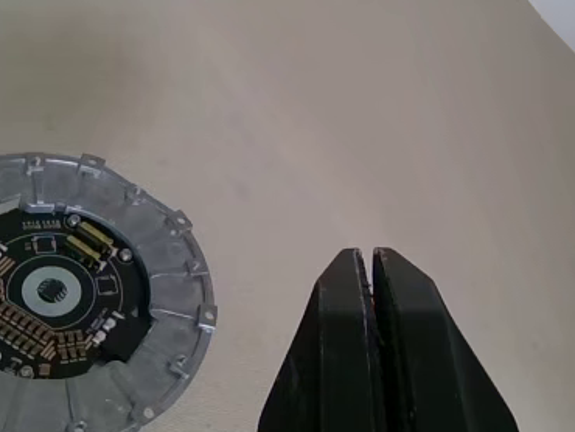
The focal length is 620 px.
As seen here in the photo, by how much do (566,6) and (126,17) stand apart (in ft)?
1.69

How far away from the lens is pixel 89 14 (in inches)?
9.73

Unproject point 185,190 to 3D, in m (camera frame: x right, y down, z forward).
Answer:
(-0.039, -0.010, 0.234)

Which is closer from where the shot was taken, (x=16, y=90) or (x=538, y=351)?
(x=16, y=90)

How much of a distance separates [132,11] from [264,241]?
0.12m

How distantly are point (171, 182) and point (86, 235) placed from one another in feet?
0.20

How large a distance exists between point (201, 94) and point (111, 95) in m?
0.04

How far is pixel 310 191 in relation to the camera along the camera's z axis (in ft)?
0.90

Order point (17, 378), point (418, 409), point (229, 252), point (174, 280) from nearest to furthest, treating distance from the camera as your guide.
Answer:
point (418, 409), point (17, 378), point (174, 280), point (229, 252)

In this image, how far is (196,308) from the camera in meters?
0.17

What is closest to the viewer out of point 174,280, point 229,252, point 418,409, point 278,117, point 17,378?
point 418,409

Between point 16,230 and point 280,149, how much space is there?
0.440 ft

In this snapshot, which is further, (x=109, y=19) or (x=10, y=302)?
(x=109, y=19)

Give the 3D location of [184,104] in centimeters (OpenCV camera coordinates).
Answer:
(-4.3, -4.7, 25.5)

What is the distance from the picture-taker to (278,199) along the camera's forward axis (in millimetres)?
261

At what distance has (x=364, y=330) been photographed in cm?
7.8

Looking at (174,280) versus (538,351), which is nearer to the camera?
(174,280)

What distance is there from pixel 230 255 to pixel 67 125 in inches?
2.96

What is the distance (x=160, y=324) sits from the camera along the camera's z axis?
166 mm

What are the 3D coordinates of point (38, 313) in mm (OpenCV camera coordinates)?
(-63, 24, 157)

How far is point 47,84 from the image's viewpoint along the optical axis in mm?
220

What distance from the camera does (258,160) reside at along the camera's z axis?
265mm

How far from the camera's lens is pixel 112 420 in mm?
144
